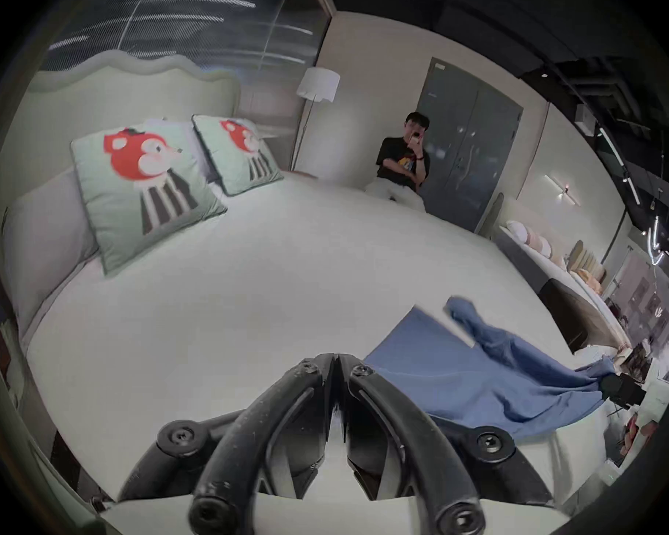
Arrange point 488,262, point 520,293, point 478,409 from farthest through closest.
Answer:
point 488,262 > point 520,293 > point 478,409

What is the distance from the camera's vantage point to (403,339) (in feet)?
1.161

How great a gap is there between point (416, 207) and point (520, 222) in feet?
6.743

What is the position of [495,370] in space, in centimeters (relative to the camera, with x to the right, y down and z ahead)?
(33.5, 21.6, 31.3)

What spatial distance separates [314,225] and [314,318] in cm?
37.7

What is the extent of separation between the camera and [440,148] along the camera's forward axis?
2168mm

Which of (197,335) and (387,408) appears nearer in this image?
(387,408)

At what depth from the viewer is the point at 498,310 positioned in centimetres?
50.9

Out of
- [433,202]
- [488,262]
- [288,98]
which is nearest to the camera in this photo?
[488,262]

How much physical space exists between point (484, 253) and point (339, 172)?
2.135m

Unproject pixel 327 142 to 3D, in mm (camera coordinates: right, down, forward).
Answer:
(-100, -1599, 2355)

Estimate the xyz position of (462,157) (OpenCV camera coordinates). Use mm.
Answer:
(1678, -1460, 2156)

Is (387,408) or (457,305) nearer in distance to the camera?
(387,408)

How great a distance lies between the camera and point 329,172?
256.3 centimetres

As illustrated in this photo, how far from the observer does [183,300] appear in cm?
30.7

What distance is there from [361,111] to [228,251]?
2553 millimetres

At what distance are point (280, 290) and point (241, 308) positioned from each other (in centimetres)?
8.5

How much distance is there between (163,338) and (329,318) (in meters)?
0.285

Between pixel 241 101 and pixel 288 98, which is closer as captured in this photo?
pixel 241 101

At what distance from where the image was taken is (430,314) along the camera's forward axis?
428 millimetres

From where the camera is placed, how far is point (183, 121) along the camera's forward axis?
2.186 ft

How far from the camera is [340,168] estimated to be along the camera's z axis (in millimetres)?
2515

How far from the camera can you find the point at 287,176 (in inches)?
43.69
